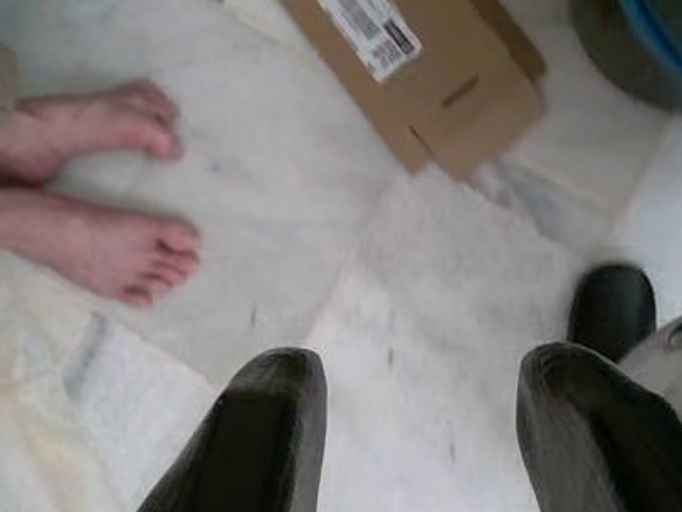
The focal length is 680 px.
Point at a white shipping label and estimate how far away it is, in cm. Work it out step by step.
Pixel: (368, 10)
Opposite edges: (348, 39), (394, 6)
Size in pixels = √((394 − 348)² + (39 − 6)²) = 57 px
True size ≈ 5.0 cm
Depth = focal length × true size ÷ size in pixels = 680 × 5.0 ÷ 57 = 59.6 cm
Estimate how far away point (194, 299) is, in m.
0.67
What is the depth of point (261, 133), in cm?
65.0
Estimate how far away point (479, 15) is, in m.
0.59
